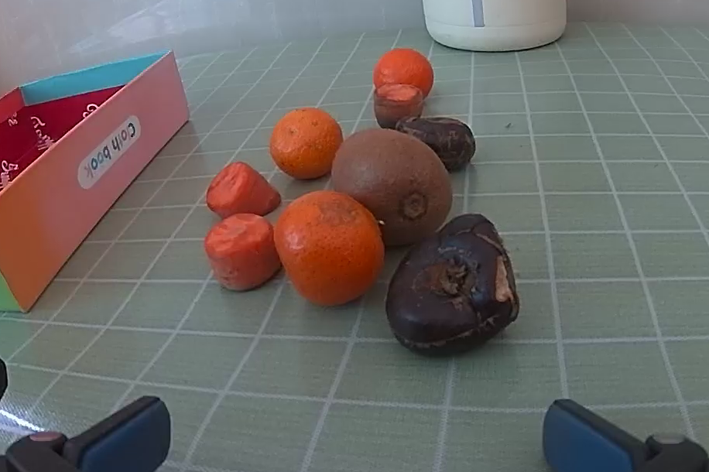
Query: how wide would u say the dark wrinkled fruit at (451, 295) is
Report lengths in meters.
Result: 0.045 metres
Query: For this image, determine the depth of the kiwi at (382, 169). Report lengths in meters.
Result: 0.223 metres
